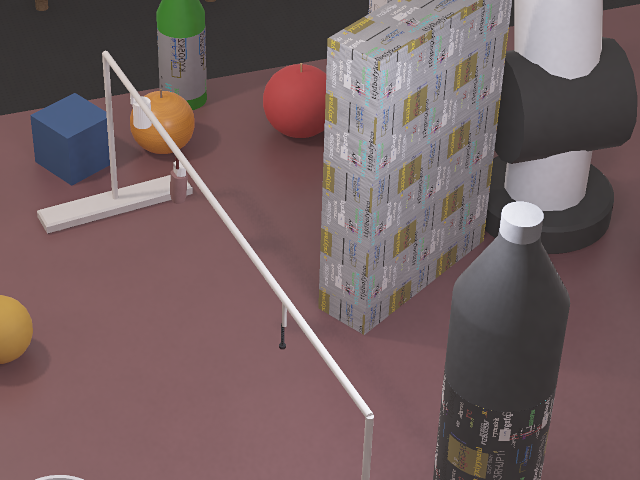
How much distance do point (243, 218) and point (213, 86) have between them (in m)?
0.252

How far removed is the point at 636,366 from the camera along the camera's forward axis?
144.5cm

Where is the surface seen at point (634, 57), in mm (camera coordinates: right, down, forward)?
(380, -221, 1871)

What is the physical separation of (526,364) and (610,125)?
431 mm

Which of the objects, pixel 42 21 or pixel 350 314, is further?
pixel 42 21

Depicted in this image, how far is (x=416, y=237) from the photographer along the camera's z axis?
1.464 m

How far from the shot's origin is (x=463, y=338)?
1.153m

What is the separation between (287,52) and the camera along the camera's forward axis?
3365mm

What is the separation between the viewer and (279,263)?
154.9 cm

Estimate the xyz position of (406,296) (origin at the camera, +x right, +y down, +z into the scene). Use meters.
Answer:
(0.084, 0.055, 1.502)

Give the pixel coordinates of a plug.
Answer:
[178, 184]

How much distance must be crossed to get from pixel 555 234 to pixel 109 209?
0.455 m

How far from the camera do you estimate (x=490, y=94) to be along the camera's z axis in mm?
1455

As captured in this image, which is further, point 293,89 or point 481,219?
point 293,89

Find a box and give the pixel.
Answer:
(407,150)

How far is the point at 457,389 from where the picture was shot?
1187 millimetres

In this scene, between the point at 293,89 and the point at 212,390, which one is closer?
the point at 212,390

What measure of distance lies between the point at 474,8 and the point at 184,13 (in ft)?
1.410

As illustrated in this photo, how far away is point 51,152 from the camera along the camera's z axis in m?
1.638
